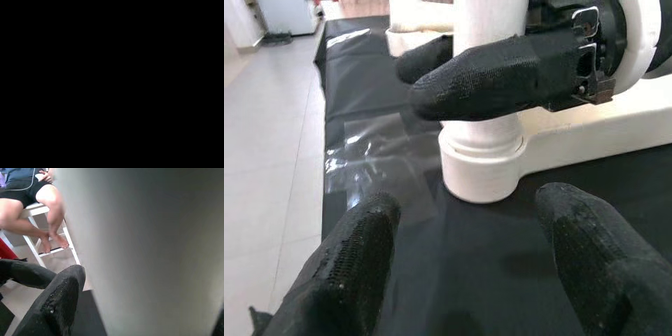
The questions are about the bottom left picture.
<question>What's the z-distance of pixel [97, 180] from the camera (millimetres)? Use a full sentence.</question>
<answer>Pixel [97, 180] lies at roughly 44mm from the camera.</answer>
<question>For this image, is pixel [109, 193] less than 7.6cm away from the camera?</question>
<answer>yes</answer>
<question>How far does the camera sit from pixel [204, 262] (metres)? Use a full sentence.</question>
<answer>The distance between the lens and pixel [204, 262] is 0.044m.</answer>
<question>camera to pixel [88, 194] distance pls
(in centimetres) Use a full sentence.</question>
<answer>From the viewpoint of this photo, pixel [88, 194] is 6.5cm away.</answer>
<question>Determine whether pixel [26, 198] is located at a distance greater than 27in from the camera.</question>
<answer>yes</answer>
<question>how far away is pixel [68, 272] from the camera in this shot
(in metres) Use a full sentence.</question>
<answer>In camera coordinates, pixel [68, 272] has a depth of 0.078m.</answer>
